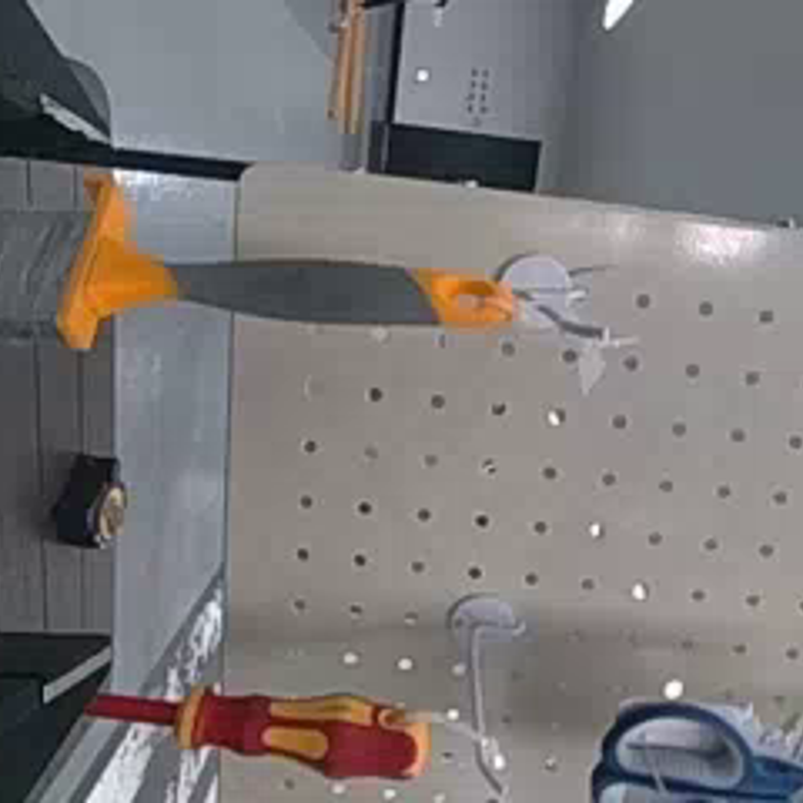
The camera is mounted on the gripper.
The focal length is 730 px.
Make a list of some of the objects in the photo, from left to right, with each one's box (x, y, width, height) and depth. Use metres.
red yellow screwdriver: [87, 689, 345, 91], 0.285 m
white pegboard hook: [448, 596, 77, 204], 0.374 m

